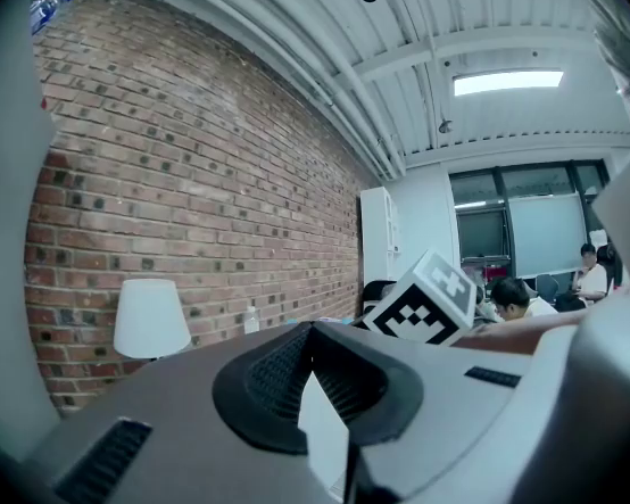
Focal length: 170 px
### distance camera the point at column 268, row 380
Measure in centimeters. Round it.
7 cm

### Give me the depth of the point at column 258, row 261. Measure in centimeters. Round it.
81 cm

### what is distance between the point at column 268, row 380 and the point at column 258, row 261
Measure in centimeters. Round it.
78 cm

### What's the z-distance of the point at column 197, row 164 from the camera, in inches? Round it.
22 in

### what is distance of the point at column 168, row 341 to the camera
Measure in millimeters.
317 mm

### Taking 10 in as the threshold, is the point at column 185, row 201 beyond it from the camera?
yes

